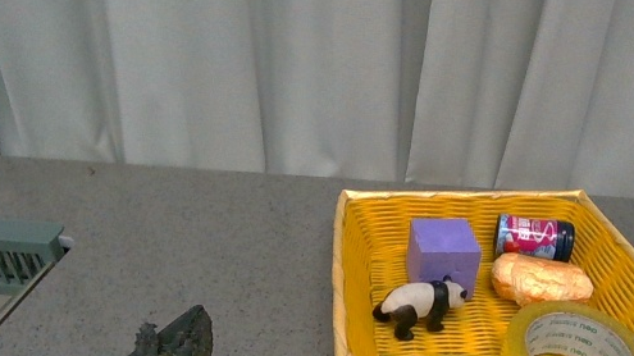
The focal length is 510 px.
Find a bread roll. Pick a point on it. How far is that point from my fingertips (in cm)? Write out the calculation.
Where the fingertips would meet: at (424, 321), depth ≈ 10.2 cm
Bread roll: at (524, 279), depth ≈ 47.5 cm
Forward = object depth − fingertip depth = 47.5 − 10.2 = 37.3 cm
Right of the fingertips ≈ 13.1 cm
Down from the fingertips ≈ 2.9 cm
Distance = √(forward² + right² + down²) = √(37.3² + 13.1² + 2.9²) = 39.6 cm
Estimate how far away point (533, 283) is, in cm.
47.0
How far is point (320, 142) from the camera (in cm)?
70.8
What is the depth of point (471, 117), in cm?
68.2
